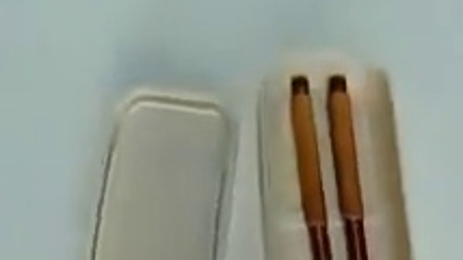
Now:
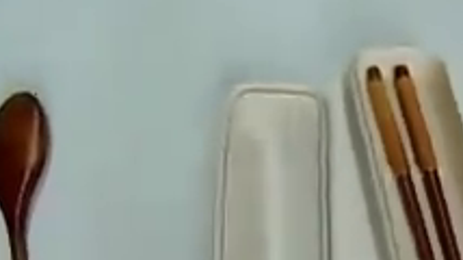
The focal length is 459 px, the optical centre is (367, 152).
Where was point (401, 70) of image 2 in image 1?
[337, 82]
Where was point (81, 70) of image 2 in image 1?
out of view
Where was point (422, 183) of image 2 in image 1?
[343, 231]
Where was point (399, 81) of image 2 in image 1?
[332, 95]
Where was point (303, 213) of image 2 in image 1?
[190, 254]
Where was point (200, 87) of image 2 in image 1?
[98, 89]
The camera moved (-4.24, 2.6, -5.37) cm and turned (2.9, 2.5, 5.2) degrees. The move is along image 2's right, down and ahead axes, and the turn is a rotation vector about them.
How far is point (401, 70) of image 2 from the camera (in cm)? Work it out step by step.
Same point in image 1: (337, 82)
Lens distortion: small
With the camera's turn undone = (337, 82) rotated by (-2.9, -2.5, -5.2) degrees = (312, 109)
Parallax in x = 312 - 401 = -89 px
Pixels from centre = 312 - 367 = -55 px
Depth = (focal length · move right - pixels from centre · move ahead) / parallax = (459 · (-4.24) - (-55) · (-5.37)) / (-89) = (-1946.16 - 295.35) / (-89) = -2241.51 / (-89) = 25.2 cm
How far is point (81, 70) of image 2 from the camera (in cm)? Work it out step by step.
Same point in image 1: out of view, so can't triangulate
Depth by eye ≈ 21.2 cm
